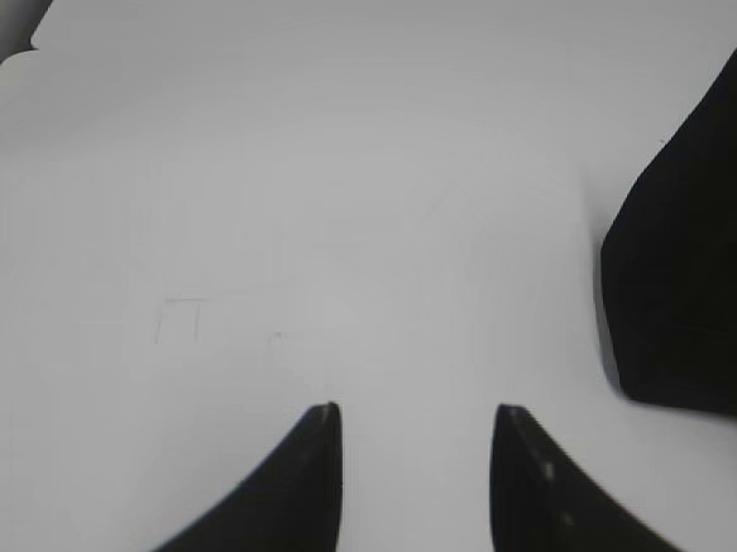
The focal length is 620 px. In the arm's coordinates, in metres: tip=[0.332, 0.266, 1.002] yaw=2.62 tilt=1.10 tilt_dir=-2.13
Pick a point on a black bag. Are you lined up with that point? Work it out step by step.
Black bag: pixel (707, 252)
Spot straight below the gripper: below the image
Gap right in the image ≈ 0.175 m
Gap up in the image ≈ 0.197 m
Image right, in the arm's axes = (cos(yaw), sin(yaw)) = (cos(2.62), sin(2.62)) = (-0.867, 0.498)
Image up, in the arm's axes = (-sin(yaw), cos(yaw)) = (-0.498, -0.867)
Move = gap right × image right + gap up × image up = 0.175 × (-0.867, 0.498) + 0.197 × (-0.498, -0.867) = (-0.250, -0.084) m
Goal = tip + move = (0.332, 0.266) + (-0.250, -0.084) = (0.082, 0.182) m
Distance to move = √((-0.250)² + (-0.084)²) = 0.264 m
Lined up (within 0.02 m)? 0.264 ≥ 0.02, so no
